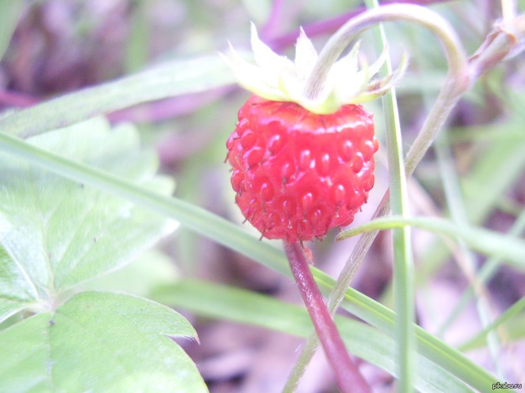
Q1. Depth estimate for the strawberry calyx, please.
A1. 66 millimetres

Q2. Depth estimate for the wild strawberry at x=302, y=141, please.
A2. 60 millimetres

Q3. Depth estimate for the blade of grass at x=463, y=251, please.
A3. 91 millimetres

